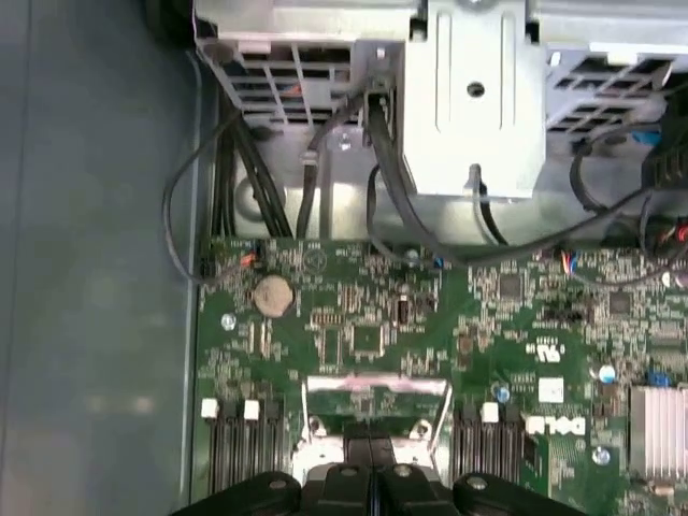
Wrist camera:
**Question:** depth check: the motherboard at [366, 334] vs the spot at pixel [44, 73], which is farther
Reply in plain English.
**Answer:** The farther one is the motherboard at [366, 334].

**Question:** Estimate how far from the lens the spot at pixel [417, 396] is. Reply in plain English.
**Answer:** It's 21.1 cm away.

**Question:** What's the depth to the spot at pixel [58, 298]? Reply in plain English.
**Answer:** It's roughly 11.5 cm from the lens.

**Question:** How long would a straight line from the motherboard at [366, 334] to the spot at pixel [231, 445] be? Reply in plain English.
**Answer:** Around 8.8 cm.

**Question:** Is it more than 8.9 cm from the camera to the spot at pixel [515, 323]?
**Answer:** Yes

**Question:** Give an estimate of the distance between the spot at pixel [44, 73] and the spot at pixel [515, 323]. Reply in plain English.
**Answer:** I get 21.6 cm.

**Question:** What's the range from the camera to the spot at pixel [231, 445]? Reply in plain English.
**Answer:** 21.5 cm from the camera.

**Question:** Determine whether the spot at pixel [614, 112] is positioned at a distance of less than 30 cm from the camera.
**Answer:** Yes

